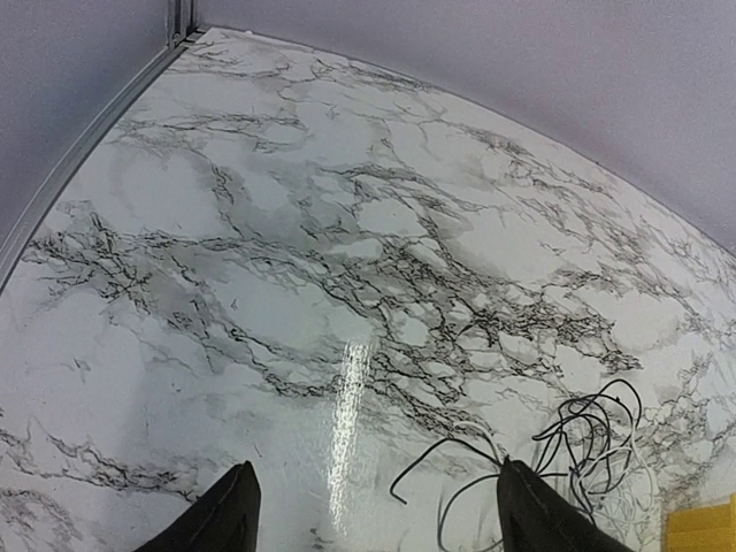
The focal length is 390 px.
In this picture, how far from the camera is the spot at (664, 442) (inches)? 11.3in.
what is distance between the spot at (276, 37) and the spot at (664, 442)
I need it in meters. 0.658m.
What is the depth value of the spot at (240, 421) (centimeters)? 20.5cm.
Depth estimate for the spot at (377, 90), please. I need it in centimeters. 40.4cm.
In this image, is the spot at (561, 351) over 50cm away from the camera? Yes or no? No.
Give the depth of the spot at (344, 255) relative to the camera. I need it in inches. 11.1in.
